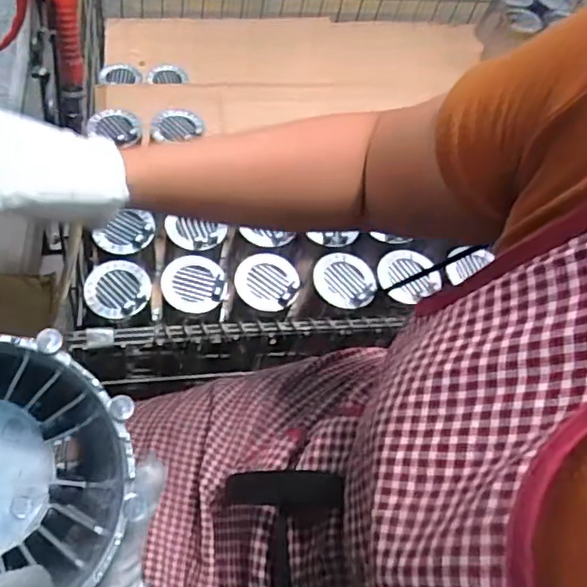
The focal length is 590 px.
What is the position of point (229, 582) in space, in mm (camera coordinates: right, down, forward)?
(-53, 229, 466)

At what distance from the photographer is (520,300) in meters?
0.263

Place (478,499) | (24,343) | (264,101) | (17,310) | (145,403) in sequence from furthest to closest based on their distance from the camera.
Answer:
(264,101), (145,403), (17,310), (478,499), (24,343)

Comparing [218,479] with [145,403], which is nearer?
[218,479]

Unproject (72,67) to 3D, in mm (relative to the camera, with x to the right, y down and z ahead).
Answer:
(-194, -198, 487)

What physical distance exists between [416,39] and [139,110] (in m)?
0.740

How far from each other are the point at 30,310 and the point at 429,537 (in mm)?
306

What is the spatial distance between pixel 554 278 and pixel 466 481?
87mm

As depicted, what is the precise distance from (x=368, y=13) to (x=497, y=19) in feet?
0.968

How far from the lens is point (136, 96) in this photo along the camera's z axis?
1.083 metres

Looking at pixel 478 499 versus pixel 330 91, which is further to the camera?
pixel 330 91

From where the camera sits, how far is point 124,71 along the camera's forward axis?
113.2 cm

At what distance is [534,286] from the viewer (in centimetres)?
25.9

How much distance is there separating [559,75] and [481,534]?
186 millimetres

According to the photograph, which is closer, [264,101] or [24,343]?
[24,343]

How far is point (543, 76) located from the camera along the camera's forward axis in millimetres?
276

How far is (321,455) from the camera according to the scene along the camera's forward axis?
1.395 feet

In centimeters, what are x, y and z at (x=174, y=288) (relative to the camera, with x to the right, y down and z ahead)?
(-16.2, -0.6, 77.0)

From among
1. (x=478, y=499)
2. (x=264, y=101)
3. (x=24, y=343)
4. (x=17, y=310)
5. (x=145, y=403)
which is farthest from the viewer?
(x=264, y=101)

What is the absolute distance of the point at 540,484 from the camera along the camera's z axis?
0.690 ft

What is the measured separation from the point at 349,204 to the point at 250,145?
7.9cm

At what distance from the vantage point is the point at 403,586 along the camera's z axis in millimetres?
234

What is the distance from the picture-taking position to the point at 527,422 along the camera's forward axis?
23.8cm
